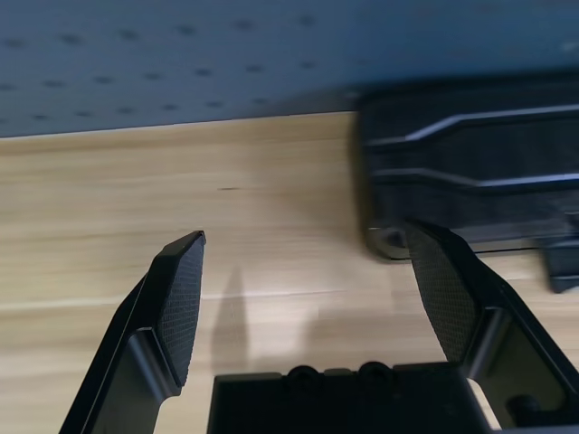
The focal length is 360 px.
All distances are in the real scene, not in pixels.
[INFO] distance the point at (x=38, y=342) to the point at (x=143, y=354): 14.7 cm
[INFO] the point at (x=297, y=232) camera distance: 20.2 cm
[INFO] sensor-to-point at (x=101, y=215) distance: 20.5 cm
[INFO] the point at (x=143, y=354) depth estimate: 8.2 cm
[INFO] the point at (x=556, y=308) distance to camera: 19.0 cm
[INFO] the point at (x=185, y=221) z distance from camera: 20.4 cm
